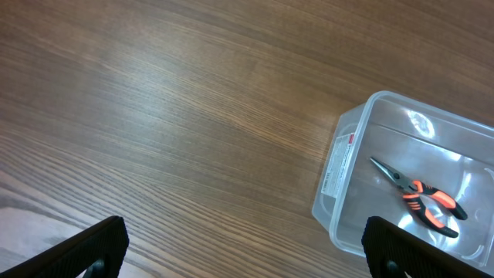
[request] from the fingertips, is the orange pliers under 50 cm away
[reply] Yep
